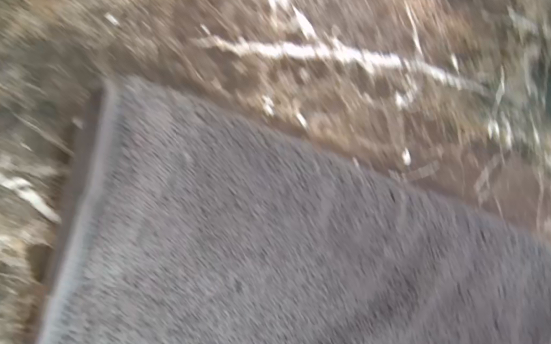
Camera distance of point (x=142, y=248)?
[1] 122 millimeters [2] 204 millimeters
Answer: [2]
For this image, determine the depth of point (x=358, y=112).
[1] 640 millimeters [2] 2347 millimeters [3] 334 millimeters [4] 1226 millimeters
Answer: [3]
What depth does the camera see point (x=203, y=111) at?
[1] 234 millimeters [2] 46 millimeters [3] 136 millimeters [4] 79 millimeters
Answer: [1]
